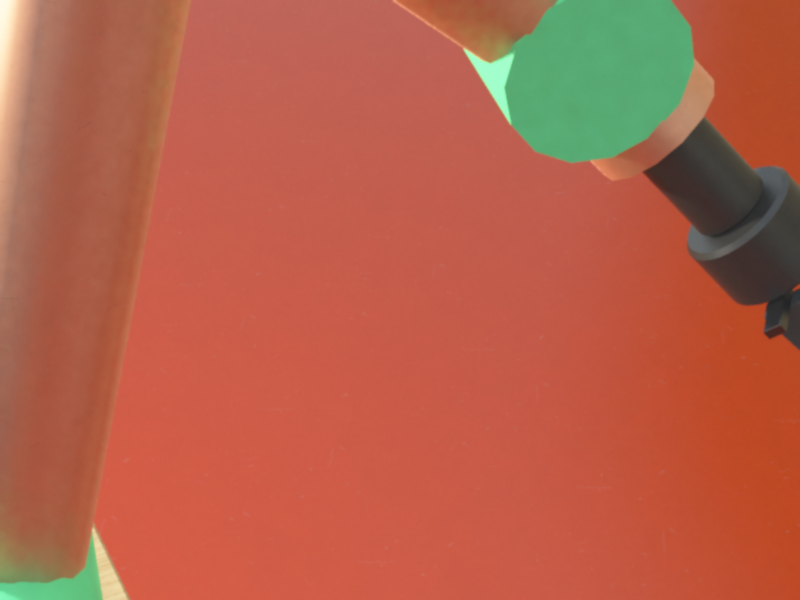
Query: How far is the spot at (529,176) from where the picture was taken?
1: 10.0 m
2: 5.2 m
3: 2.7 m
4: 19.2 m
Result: 3
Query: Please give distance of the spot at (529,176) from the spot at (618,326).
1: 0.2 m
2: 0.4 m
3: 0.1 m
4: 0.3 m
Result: 2
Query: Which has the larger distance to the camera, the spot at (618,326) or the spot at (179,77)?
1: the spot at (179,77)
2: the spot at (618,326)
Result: 1
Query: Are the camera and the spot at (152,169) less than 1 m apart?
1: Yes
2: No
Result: 1
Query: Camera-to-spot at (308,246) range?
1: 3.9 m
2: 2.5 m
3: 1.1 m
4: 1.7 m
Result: 2
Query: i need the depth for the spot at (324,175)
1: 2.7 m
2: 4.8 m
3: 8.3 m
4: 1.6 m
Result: 1
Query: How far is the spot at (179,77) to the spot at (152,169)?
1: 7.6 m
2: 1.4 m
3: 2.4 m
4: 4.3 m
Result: 3
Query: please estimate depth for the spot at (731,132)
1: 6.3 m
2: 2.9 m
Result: 2
